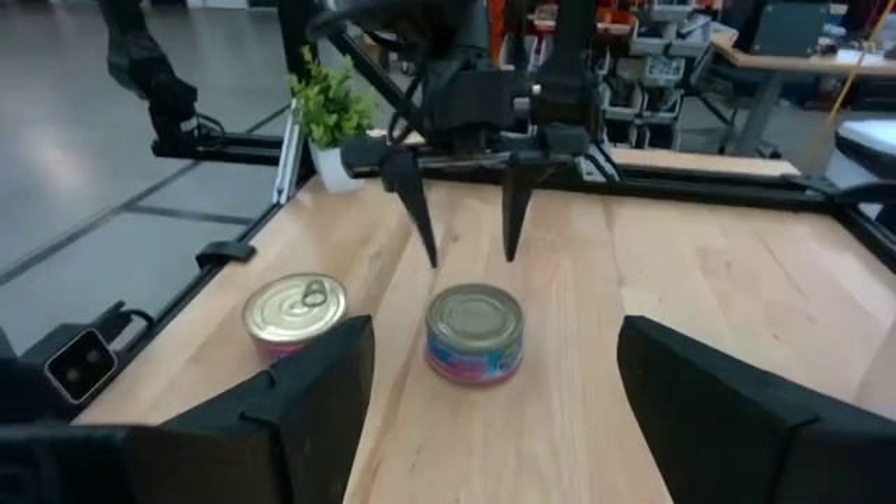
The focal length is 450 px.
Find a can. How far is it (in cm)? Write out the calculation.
Location: (476, 333)
Opposite edges: (473, 283), (473, 384)
Apparent size = 384 - 283 = 101 px
Physical size ≈ 8.4 cm
Depth = focal length × physical size / apparent size = 450 × 8.4 / 101 = 37.4 cm
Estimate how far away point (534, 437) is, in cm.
32.2
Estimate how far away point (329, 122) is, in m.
0.555
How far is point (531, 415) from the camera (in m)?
0.337
